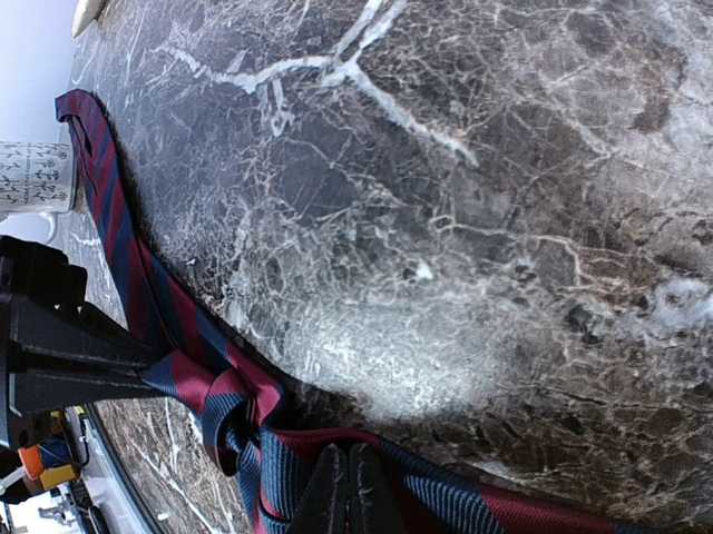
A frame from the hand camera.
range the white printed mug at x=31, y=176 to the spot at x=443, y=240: 17 in.
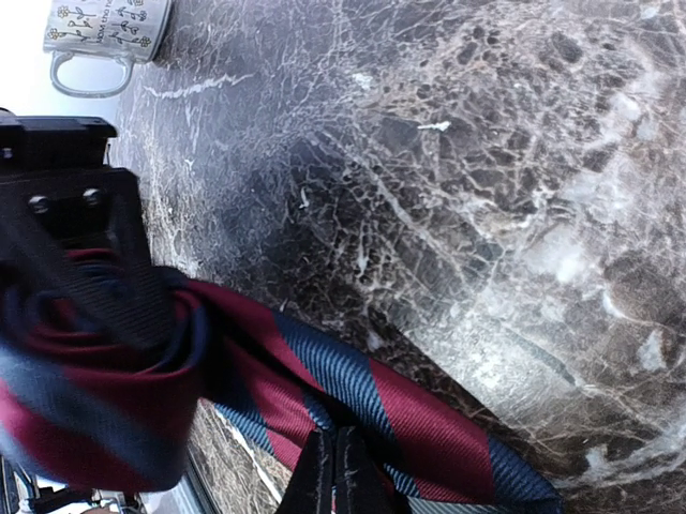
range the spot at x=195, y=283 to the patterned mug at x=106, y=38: 12 in.
